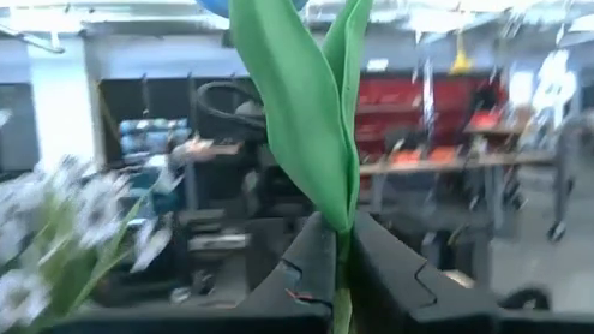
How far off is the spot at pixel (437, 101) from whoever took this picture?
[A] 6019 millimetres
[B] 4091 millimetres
B
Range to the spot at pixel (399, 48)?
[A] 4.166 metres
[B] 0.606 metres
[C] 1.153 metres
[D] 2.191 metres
A
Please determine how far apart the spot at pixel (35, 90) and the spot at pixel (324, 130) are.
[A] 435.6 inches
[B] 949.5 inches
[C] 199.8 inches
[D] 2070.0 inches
C
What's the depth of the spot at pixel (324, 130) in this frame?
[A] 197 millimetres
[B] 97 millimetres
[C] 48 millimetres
B
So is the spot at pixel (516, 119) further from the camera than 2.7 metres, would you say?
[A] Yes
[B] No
A
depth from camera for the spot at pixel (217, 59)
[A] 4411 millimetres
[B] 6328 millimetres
A
